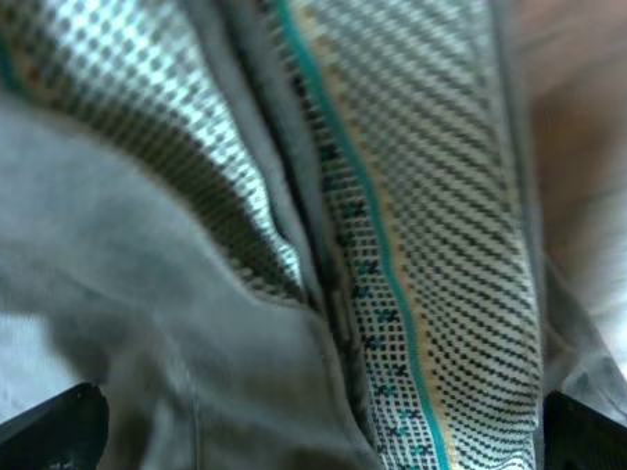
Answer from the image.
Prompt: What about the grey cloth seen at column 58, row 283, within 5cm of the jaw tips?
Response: No

